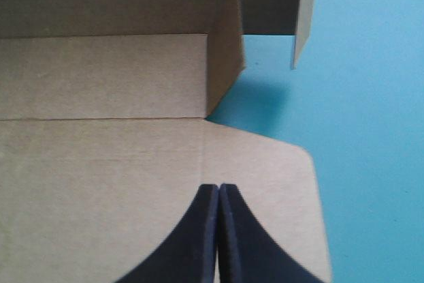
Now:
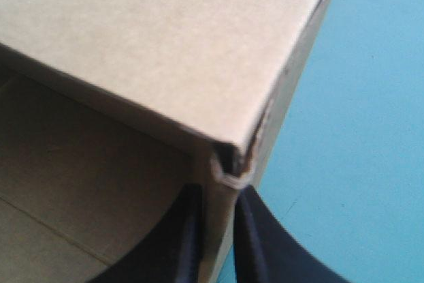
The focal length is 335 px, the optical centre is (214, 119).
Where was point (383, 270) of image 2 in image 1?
[285, 90]
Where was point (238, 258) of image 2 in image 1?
on the gripper
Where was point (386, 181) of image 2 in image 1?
[283, 45]
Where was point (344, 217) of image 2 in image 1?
[256, 67]
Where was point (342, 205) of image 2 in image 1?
[255, 62]
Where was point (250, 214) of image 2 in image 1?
on the gripper
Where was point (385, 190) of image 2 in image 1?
[283, 50]
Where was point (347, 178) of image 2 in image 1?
[257, 47]
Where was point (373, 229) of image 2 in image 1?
[276, 71]
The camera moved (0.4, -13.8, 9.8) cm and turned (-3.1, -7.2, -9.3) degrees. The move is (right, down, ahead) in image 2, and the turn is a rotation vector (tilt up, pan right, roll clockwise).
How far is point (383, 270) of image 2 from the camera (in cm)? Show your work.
Same point in image 1: (285, 90)
Lens distortion: small
Corrected for the turn = (285, 90) rotated by (3.1, 7.2, 9.3) degrees = (336, 86)
Shift in y = 86 - 270 = -184 px
Pixels from centre = 86 - 119 = -33 px
Depth = (focal length * move down - pixels from centre * move ahead) / shift = (335 * (-13.8) - (-33) * 9.8) / (-184) = (-4623 - (-323.4)) / (-184) = -4299.6 / (-184) = 23.4 cm
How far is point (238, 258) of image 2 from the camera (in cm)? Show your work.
Same point in image 1: it moves with the camera, so can't triangulate
Estimated depth: about 10.4 cm
